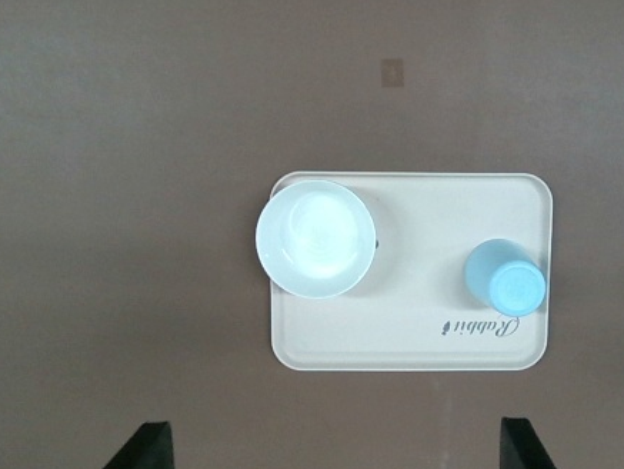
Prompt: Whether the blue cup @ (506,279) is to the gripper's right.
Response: yes

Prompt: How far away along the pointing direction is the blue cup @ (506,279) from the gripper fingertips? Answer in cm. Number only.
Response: 36.1

